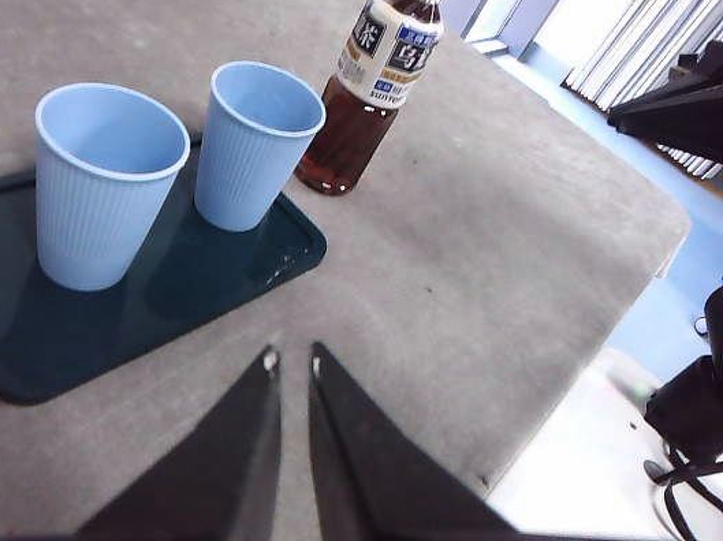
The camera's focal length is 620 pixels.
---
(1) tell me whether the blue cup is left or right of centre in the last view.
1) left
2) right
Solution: 1)
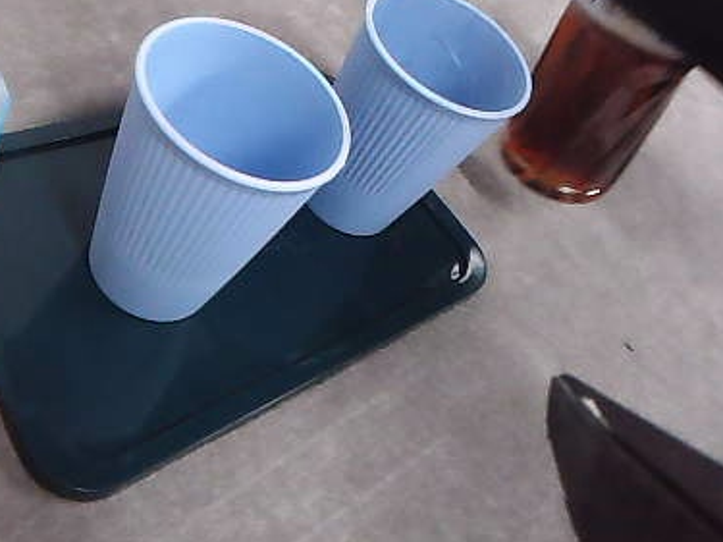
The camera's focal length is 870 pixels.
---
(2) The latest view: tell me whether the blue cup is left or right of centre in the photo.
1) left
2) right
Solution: 1)
